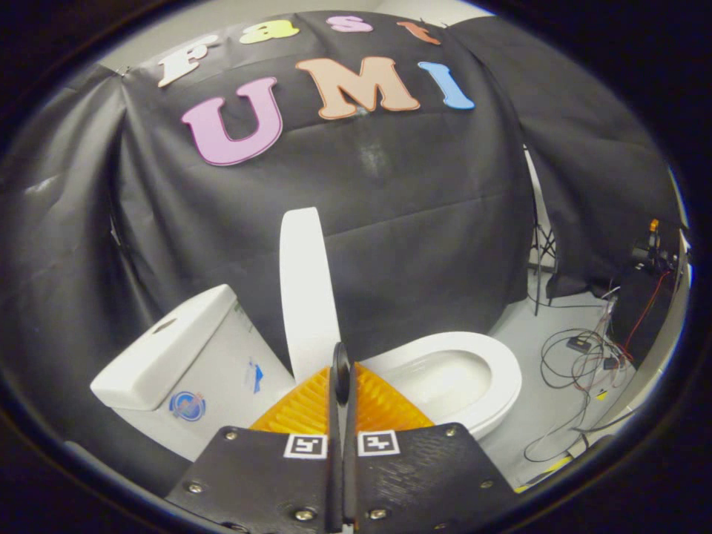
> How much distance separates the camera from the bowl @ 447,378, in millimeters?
Somewhere near 475mm.
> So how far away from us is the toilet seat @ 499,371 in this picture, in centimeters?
I'd estimate 36.5cm.
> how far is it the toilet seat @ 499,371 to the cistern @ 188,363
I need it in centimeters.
49.9cm or so.
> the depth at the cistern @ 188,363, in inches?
Close to 7.8in.
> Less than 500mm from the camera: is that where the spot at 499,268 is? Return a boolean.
False
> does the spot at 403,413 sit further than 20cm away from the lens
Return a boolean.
False
